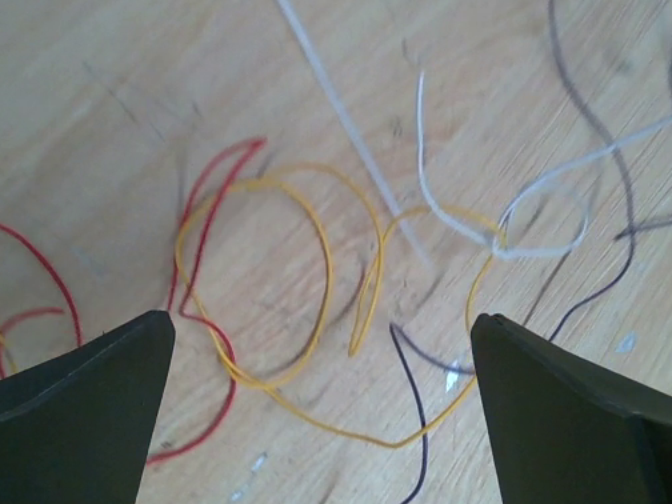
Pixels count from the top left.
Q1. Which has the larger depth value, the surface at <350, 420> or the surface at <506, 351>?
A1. Comparing the surface at <350, 420> with the surface at <506, 351>, the object at greater depth is the surface at <350, 420>.

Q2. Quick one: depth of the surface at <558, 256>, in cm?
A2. The distance from the camera to the surface at <558, 256> is 29.9 cm.

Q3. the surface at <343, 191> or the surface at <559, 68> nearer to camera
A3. Checking the surface at <343, 191> against the surface at <559, 68>, the one with less depth is the surface at <343, 191>.

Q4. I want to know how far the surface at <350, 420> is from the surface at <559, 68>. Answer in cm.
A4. The straight-line distance between the surface at <350, 420> and the surface at <559, 68> is 23.7 cm.

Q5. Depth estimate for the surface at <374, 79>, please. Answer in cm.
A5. The photo places the surface at <374, 79> at a depth of 27.5 cm.

